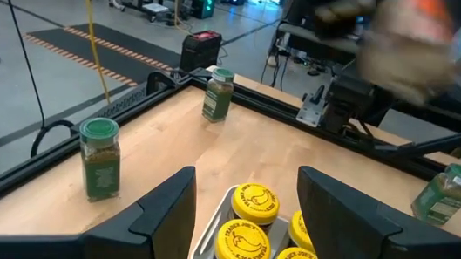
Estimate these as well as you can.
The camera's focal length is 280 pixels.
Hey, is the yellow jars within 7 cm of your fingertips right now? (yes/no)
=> No.
